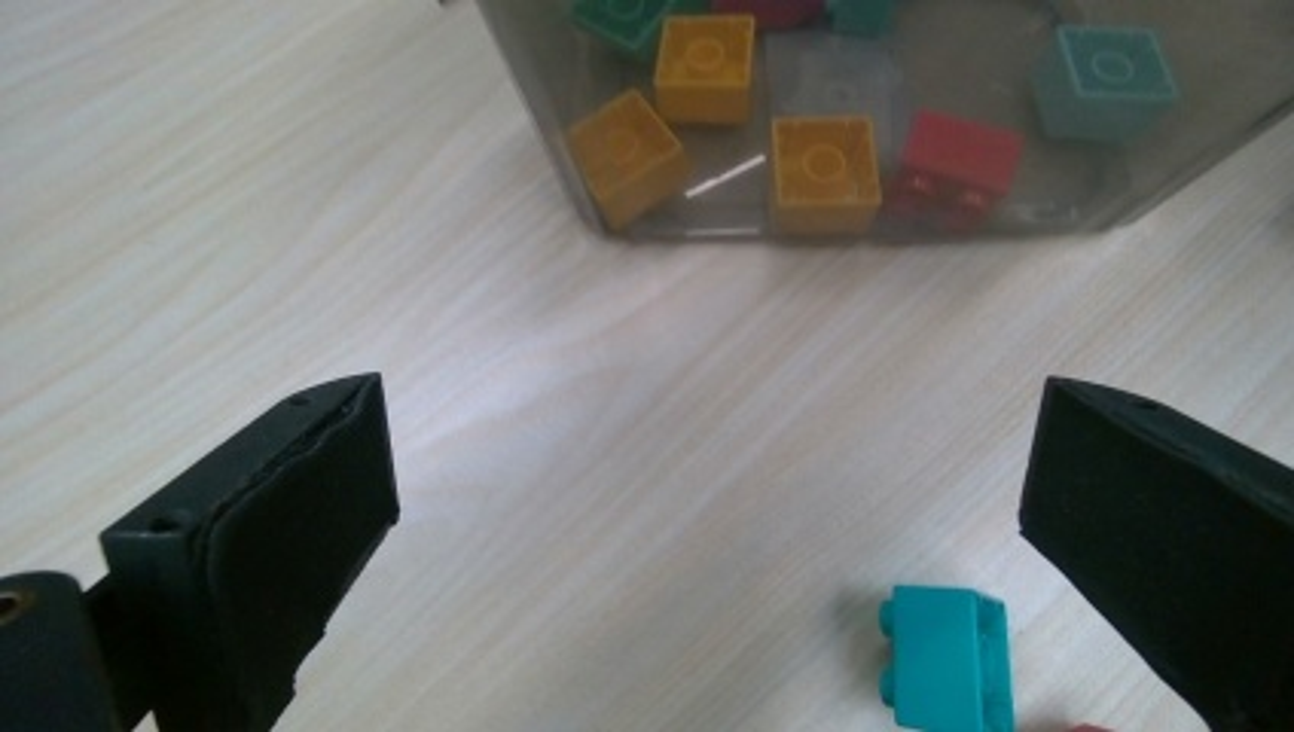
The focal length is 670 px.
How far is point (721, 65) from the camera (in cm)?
14.2
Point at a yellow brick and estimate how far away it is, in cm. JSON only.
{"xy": [627, 150], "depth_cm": 17.7}
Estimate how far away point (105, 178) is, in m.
0.263
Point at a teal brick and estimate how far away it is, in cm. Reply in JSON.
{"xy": [1103, 74], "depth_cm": 14.3}
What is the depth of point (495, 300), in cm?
23.0
